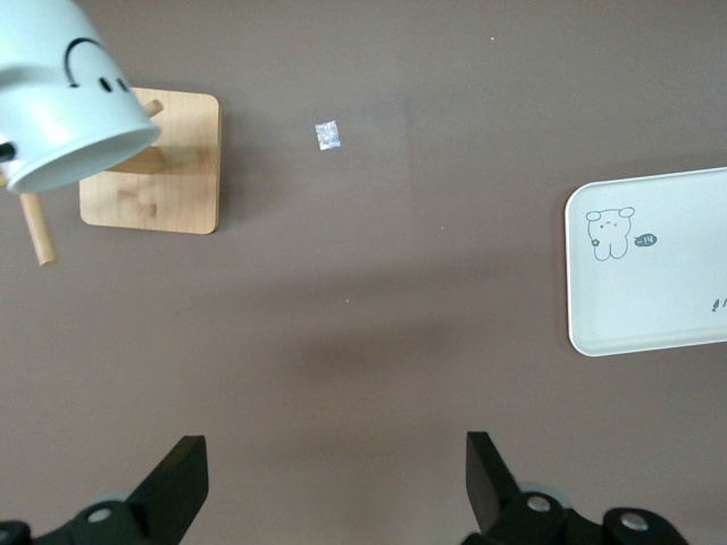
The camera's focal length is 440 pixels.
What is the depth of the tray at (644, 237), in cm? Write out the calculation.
Actual size ≈ 22.0 cm
Edges: (645, 178), (651, 349)
Apparent size = √((651 − 645)² + (349 − 178)²) = 171 px
Depth = focal length × actual size ÷ apparent size = 440 × 22.0 ÷ 171 = 56.6 cm
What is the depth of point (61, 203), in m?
0.527
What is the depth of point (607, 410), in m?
0.584
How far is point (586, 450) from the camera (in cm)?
59.4
